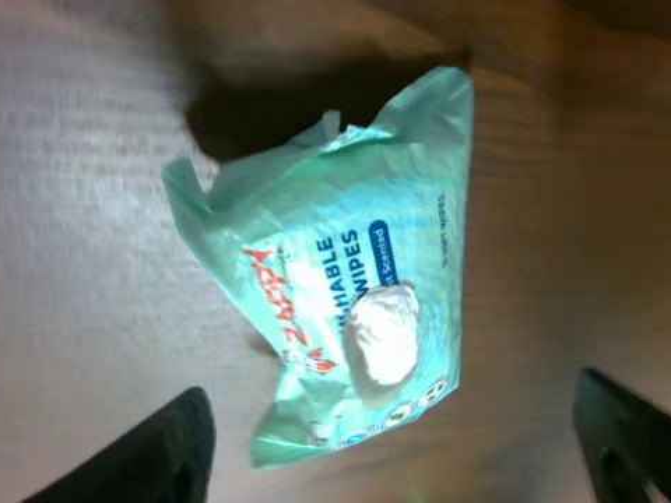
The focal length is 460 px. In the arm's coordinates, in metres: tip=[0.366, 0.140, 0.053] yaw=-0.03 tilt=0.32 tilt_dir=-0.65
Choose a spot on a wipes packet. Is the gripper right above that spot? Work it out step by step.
Wipes packet: at (344, 252)
Spot straight below the gripper: (357, 340)
Offset right in the image ≈ -0.002 m
Offset up in the image ≈ 0.025 m
Image right, in the arm's axes = (cos(yaw), sin(yaw)) = (cos(-0.03), sin(-0.03)) = (1.000, -0.030)
Image up, in the arm's axes = (-sin(yaw), cos(yaw)) = (0.030, 1.000)
Move = offset right * image right + offset up * image up = -0.002 * (1.000, -0.030) + 0.025 * (0.030, 1.000) = (-0.001, 0.025) m
New position = tip + move = (0.366, 0.140) + (-0.001, 0.025) = (0.365, 0.165) m
Distance to move = sqrt((-0.001)^2 + 0.025^2) = 0.025 m
Lined up (within 0.02 m)? 0.025 >= 0.02, so no
